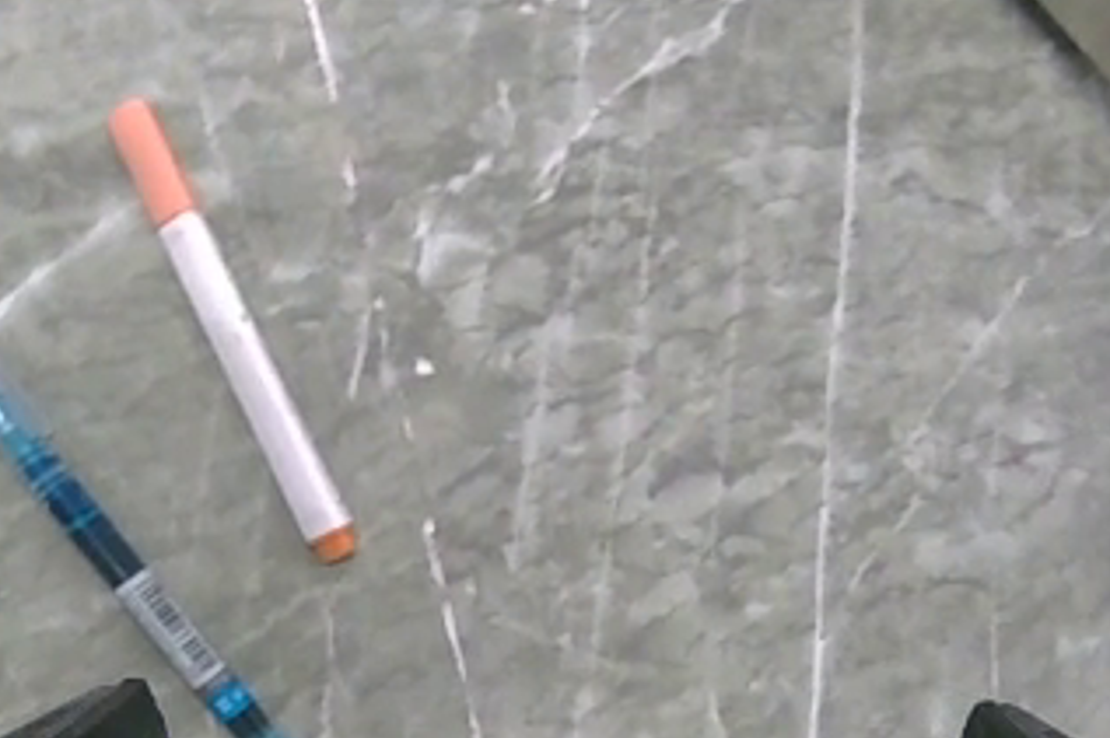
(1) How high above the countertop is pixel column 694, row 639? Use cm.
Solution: 0.0 centimetres
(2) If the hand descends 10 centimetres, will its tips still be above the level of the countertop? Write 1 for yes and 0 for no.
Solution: 1
